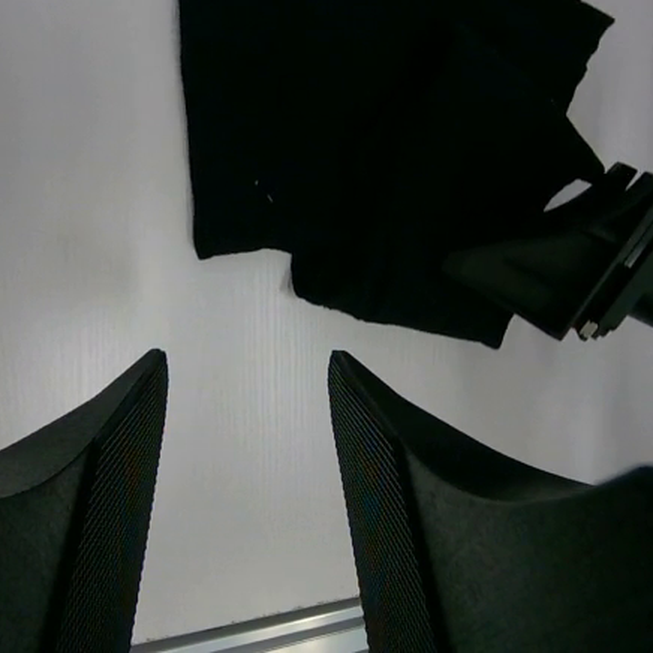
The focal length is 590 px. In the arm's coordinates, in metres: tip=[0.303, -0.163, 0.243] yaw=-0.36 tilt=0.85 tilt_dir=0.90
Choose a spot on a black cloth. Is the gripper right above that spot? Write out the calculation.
Black cloth: pixel (379, 122)
Going straight down, the gripper lands at: (126, 298)
Offset right in the image ≈ 0.162 m
Offset up in the image ≈ 0.113 m
Image right, in the arm's axes = (cos(yaw), sin(yaw)) = (cos(-0.36), sin(-0.36)) = (0.936, -0.352)
Image up, in the arm's axes = (-sin(yaw), cos(yaw)) = (0.352, 0.936)
Move = offset right · image right + offset up · image up = 0.162 · (0.936, -0.352) + 0.113 · (0.352, 0.936) = (0.191, 0.049) m
Goal = tip + move = (0.303, -0.163) + (0.191, 0.049) = (0.494, -0.114) m
Distance to move = √(0.191² + 0.049²) = 0.197 m
Lined up (within 0.02 m)? 0.197 ≥ 0.02, so no
